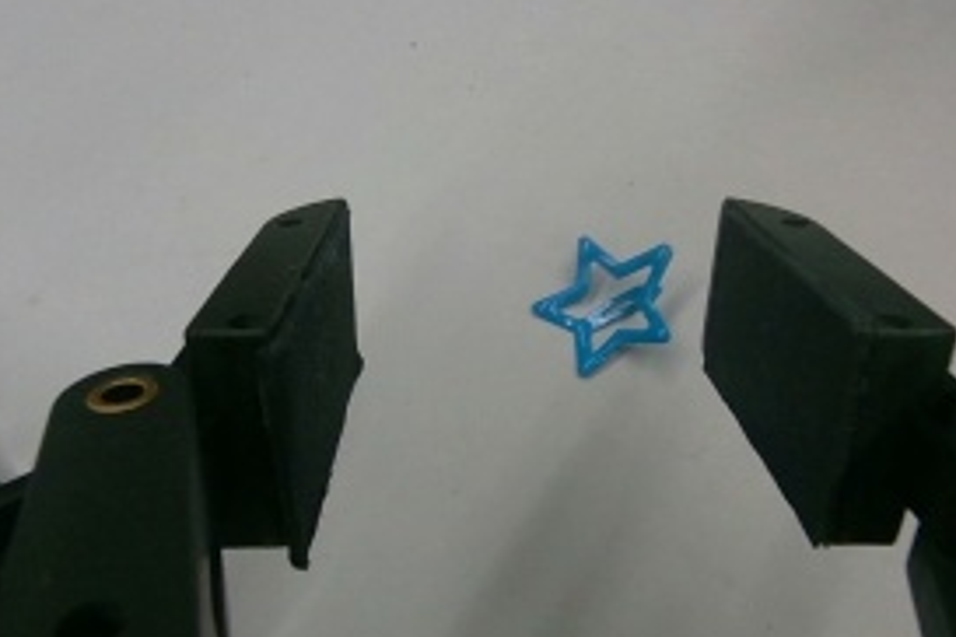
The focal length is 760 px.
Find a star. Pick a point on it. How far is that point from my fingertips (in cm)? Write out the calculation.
Where the fingertips would meet: at (513, 261), depth ≈ 10.8 cm
Star: at (632, 302), depth ≈ 16.7 cm
Forward = object depth - fingertip depth = 16.7 - 10.8 = 5.9 cm
Right of the fingertips ≈ 2.9 cm
Down from the fingertips ≈ 0.6 cm
Total distance = √(forward² + right² + down²) = √(5.9² + 2.9² + 0.6²) = 6.6 cm
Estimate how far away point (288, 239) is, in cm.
9.8
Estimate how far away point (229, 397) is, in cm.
7.7
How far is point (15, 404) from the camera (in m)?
0.172
